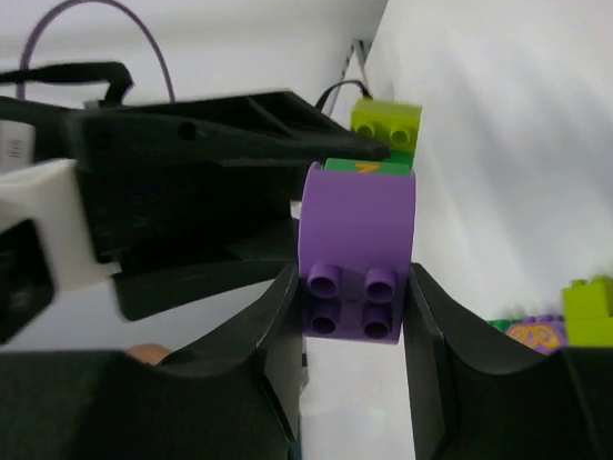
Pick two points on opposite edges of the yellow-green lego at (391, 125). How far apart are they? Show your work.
Physical size ≈ 3.0 cm
Opposite edges: (351, 120), (417, 129)
Size in the image = √((417 − 351)² + (129 − 120)²) = 67 px
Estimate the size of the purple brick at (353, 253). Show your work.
Physical size ≈ 5.1 cm
Opposite edges: (345, 338), (362, 172)
Size in the image = √((362 − 345)² + (338 − 172)²) = 167 px
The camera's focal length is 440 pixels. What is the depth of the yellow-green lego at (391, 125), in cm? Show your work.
Distance from the camera = focal length × physical size ÷ size in the image = 440 × 3.0 ÷ 67 = 19.7 cm
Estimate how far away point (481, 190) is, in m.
0.415
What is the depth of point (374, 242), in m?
0.121
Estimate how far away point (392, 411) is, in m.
0.539
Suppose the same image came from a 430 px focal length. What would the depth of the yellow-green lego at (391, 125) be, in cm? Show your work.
Distance from the camera = focal length × physical size ÷ size in the image = 430 × 3.0 ÷ 67 = 19.3 cm
